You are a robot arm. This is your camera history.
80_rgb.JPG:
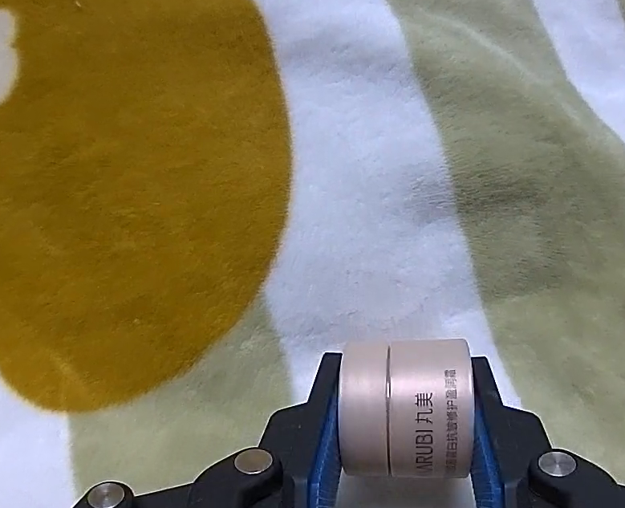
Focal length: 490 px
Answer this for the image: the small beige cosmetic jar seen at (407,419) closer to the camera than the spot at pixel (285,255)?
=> yes
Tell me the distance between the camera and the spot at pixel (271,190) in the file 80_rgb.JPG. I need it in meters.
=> 0.136
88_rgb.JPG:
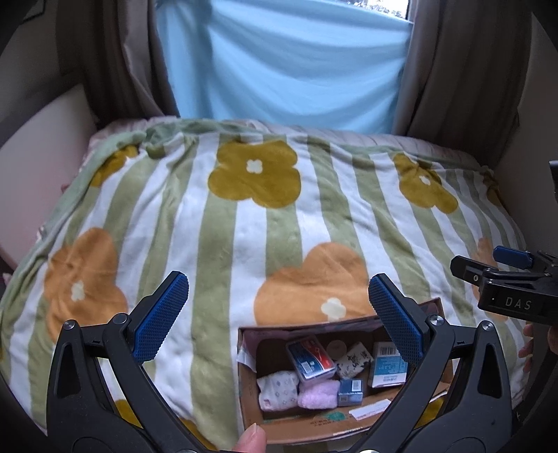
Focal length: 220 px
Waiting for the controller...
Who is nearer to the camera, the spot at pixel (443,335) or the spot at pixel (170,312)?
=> spot at pixel (443,335)
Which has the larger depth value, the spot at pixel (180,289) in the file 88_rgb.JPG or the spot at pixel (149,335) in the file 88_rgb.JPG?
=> spot at pixel (180,289) in the file 88_rgb.JPG
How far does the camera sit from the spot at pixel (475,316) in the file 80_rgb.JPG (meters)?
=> 0.133
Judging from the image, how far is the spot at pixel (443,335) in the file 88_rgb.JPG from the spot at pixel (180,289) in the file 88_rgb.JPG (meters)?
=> 0.123
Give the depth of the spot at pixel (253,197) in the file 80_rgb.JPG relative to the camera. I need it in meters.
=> 0.136
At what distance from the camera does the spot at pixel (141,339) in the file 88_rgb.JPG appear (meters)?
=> 0.061
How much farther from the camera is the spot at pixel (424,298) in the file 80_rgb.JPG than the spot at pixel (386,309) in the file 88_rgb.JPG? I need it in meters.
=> 0.045
